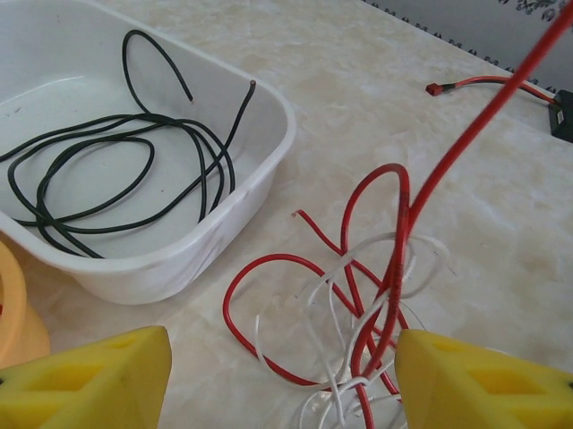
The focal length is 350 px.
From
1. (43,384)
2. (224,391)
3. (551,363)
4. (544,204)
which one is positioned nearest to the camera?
(43,384)

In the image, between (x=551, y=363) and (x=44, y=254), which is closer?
(x=44, y=254)

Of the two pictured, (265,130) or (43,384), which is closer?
(43,384)

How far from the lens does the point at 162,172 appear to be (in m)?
0.253

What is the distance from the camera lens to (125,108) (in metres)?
0.288

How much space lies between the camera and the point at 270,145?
236 millimetres

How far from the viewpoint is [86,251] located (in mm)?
192

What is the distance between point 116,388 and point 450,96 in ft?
1.340

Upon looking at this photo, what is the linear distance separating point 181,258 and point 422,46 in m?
0.429

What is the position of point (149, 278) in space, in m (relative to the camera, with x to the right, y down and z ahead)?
(-0.059, 0.027, 0.157)

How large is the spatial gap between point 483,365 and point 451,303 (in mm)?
166

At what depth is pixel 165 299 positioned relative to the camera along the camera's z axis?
0.199 m

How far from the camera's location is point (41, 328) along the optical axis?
15.3cm

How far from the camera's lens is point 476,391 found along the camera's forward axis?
6.2 centimetres

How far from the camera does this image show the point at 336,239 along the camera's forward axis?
0.241m

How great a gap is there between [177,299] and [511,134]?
348 mm

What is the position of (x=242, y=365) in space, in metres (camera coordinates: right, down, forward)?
(-0.020, 0.077, 0.183)

